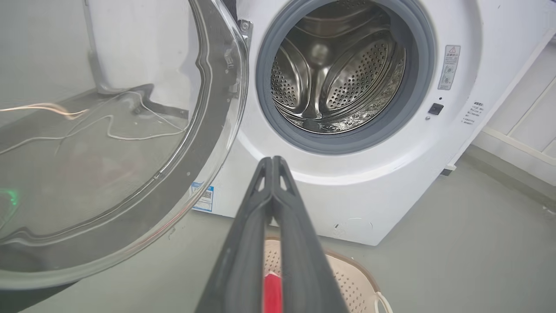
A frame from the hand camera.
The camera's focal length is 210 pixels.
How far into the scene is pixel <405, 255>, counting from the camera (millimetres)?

Approximately 718 millimetres.

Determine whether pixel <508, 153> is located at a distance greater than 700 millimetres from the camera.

Yes.

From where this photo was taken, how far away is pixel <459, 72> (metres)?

Approximately 0.395 metres.

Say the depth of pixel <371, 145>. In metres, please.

Approximately 0.498 metres.

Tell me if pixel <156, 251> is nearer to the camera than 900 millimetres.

Yes.

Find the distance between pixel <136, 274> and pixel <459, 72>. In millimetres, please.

Approximately 830 millimetres.

